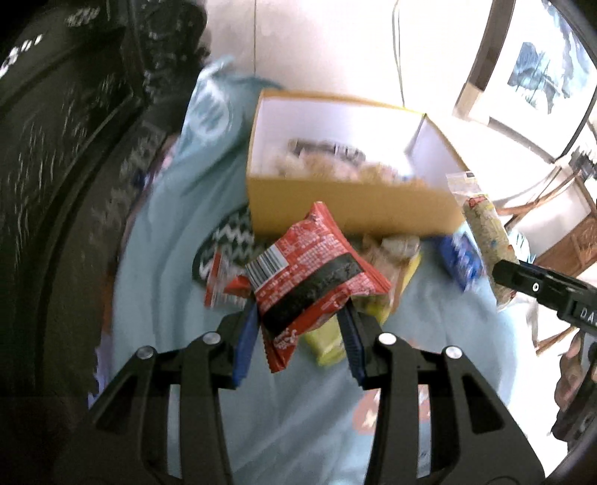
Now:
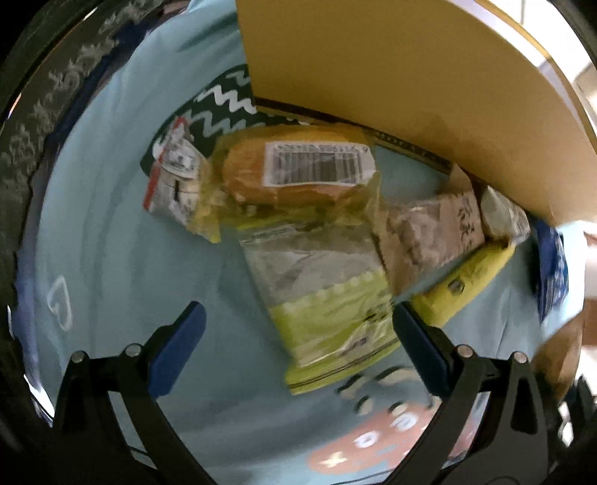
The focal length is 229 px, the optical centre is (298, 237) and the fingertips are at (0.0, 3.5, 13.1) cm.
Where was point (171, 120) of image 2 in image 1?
[203, 250]
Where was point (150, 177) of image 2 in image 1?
[207, 289]
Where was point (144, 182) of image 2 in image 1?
[200, 291]
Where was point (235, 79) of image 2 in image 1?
[235, 220]
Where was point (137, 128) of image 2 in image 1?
[176, 255]
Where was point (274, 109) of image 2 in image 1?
[265, 237]
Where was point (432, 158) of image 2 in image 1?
[353, 237]
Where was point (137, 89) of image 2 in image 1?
[163, 227]
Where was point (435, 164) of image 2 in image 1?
[355, 239]
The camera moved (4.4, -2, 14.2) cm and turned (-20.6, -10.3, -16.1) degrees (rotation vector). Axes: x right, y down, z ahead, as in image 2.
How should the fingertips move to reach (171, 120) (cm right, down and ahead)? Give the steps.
Same point in image 1: (203, 250)
Lens distortion: too large to triangulate
Depth by eye ~ 15.2 cm
Right of the camera ~ -10.6 cm
Down from the camera ~ -9.8 cm
From the fingertips = (right, down, depth) - fingertips = (-10.6, -9.8, 15.2) - (0.0, 3.5, 13.1) = (-10.6, -13.3, 2.1) cm
Would the fingertips close on that exact spot? no
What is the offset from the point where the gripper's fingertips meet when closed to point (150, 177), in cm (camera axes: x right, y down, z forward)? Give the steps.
Same point in image 1: (207, 289)
Lens distortion: too large to triangulate
Depth by eye ~ 13.7 cm
Right of the camera ~ -10.7 cm
Down from the camera ~ -4.3 cm
From the fingertips = (right, down, depth) - fingertips = (-10.7, -4.3, 13.7) - (0.0, 3.5, 13.1) = (-10.7, -7.8, 0.6) cm
Would the fingertips close on that exact spot? no
